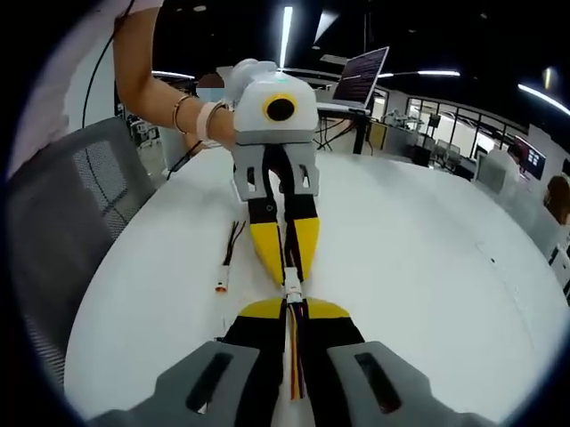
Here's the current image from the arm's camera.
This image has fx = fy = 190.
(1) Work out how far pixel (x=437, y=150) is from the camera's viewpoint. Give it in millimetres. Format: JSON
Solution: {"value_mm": 3401}
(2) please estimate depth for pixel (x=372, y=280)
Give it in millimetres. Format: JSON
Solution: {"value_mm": 168}
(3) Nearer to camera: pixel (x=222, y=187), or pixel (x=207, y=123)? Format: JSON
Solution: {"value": "pixel (x=207, y=123)"}
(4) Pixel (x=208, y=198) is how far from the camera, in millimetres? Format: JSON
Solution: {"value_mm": 274}
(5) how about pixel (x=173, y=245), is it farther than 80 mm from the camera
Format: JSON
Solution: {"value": true}
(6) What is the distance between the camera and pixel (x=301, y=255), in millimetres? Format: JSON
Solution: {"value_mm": 140}
